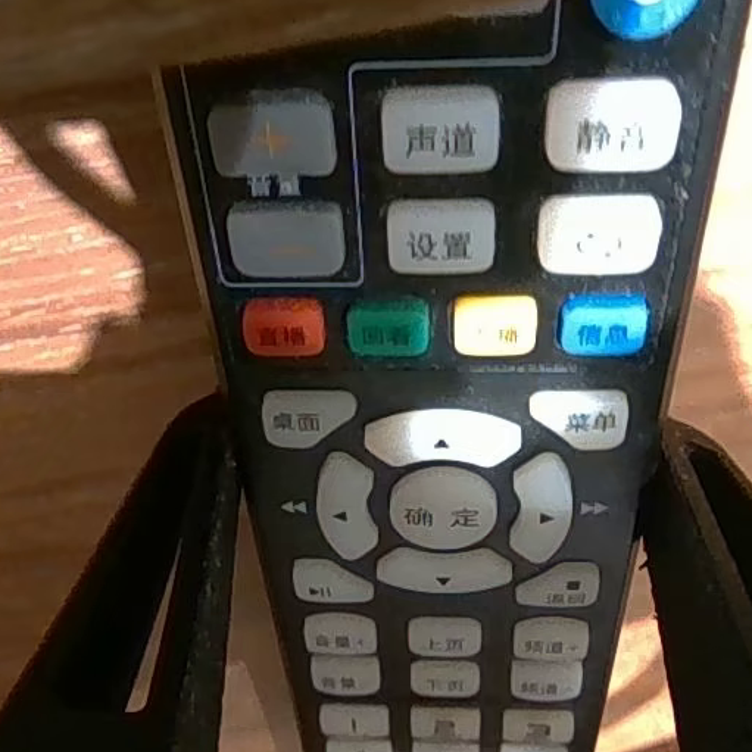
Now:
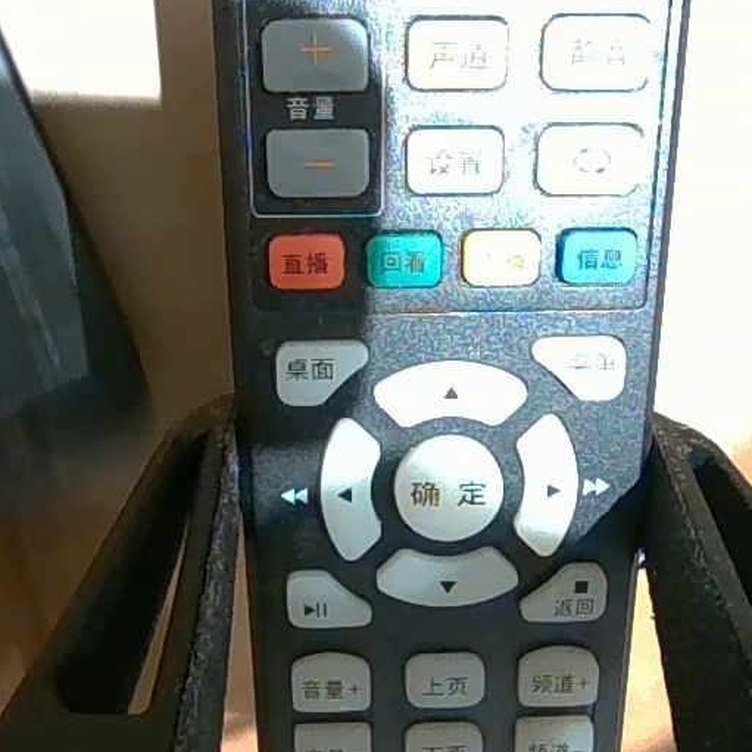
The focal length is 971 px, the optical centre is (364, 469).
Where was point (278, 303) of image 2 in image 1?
moved
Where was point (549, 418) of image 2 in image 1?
moved
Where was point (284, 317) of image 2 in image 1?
moved
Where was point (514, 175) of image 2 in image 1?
moved
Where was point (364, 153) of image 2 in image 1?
moved
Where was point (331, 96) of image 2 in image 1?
moved
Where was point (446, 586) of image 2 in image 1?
moved
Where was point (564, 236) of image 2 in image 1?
moved
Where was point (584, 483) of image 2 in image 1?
moved
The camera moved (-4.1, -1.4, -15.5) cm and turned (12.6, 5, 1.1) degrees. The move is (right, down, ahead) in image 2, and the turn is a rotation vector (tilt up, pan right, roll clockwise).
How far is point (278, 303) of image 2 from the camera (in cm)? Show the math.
In image 1: it moved, so can't triangulate
Depth by eye ≈ 11.3 cm
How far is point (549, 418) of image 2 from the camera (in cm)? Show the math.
In image 1: it moved, so can't triangulate
Depth by eye ≈ 11.8 cm
